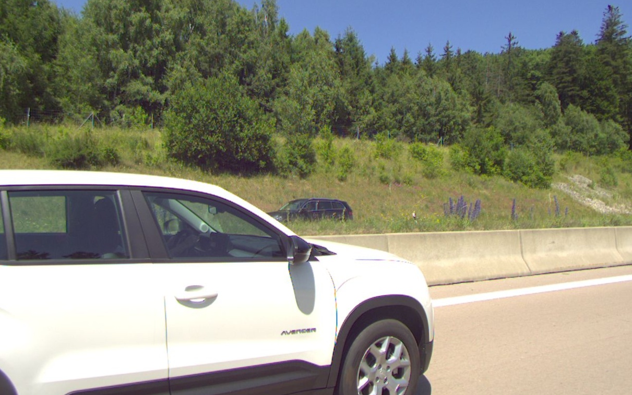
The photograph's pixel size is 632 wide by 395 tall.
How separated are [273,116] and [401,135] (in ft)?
89.6

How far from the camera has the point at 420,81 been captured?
2824 inches

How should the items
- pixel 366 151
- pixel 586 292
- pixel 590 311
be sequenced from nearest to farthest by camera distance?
pixel 590 311
pixel 586 292
pixel 366 151

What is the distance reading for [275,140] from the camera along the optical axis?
156ft

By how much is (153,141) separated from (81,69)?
933cm

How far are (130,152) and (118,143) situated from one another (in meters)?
1.59

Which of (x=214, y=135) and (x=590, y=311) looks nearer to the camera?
(x=590, y=311)

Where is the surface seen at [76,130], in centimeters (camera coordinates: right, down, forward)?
(-1765, -472, 3590)

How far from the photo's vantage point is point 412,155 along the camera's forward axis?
5661 cm

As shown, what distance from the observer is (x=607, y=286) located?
894cm

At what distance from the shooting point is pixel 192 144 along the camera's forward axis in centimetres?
3637

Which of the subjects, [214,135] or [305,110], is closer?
[214,135]

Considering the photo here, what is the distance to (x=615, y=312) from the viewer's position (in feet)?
22.6

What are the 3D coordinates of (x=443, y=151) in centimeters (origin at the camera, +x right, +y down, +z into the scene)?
(1479, -534, 6323)

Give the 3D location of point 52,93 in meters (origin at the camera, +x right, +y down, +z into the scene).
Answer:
(-23.09, -8.84, 42.47)

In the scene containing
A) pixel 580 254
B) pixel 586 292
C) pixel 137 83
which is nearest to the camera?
pixel 586 292

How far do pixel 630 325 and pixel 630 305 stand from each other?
3.82 feet

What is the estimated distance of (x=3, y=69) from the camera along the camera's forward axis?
34905 mm

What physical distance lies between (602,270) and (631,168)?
82.7 m

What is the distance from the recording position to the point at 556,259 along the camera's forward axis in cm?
1100

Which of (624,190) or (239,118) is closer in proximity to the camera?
(239,118)

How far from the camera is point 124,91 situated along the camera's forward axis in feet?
146

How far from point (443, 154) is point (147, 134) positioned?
35.2m
